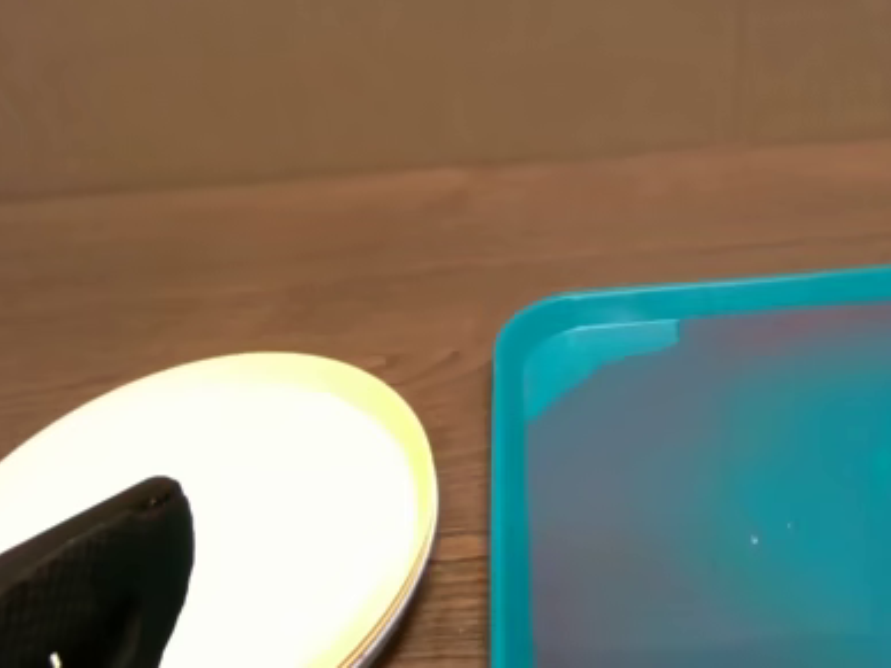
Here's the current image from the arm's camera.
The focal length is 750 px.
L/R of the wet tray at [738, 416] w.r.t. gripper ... right
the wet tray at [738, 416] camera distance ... 34.1 centimetres
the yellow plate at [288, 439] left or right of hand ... left
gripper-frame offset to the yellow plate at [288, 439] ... 12.1 centimetres to the left, 15.0 centimetres down and 19.5 centimetres forward
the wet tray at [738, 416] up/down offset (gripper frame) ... 14.3 centimetres down
